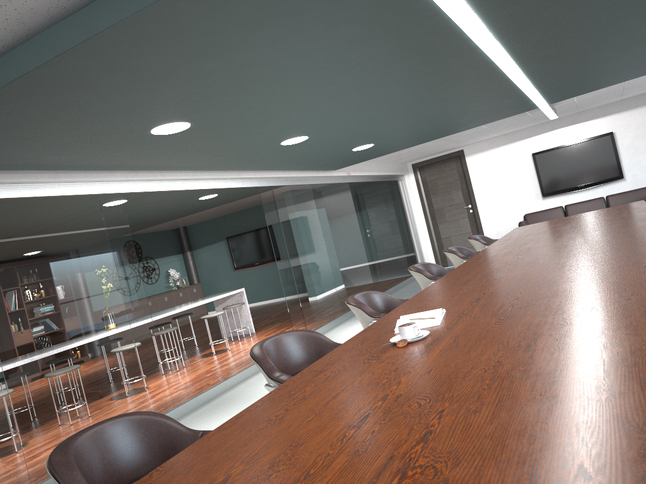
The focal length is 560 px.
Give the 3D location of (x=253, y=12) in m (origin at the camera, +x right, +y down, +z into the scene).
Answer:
(-0.26, -0.87, 2.12)

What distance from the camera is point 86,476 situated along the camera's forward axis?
1.50m

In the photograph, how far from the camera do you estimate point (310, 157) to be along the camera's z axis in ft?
20.1

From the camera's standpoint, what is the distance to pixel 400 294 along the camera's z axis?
874cm

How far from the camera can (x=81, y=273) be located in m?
4.01

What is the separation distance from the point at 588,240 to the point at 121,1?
10.2 feet

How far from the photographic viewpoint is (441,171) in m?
10.8

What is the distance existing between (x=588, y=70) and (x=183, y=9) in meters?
4.26

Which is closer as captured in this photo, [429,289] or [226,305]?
[429,289]

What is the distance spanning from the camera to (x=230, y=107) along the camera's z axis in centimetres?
336

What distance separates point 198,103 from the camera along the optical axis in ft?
10.2

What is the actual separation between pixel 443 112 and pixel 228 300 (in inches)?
185

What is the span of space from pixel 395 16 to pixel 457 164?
27.6 feet

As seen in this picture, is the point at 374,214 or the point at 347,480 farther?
the point at 374,214

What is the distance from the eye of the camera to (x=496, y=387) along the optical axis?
4.21 ft

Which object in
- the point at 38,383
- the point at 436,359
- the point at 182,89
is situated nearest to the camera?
the point at 436,359

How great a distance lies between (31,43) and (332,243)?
5670 mm

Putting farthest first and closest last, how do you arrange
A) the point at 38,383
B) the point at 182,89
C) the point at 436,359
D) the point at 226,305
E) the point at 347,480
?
the point at 226,305 > the point at 38,383 > the point at 182,89 > the point at 436,359 > the point at 347,480

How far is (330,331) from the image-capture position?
6888mm

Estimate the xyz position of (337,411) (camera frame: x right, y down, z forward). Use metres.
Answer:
(0.04, 0.42, 1.39)

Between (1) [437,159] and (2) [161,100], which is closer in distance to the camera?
(2) [161,100]

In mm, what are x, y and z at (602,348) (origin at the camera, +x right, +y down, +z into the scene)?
(689, 262, 1377)

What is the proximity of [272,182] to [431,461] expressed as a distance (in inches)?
225
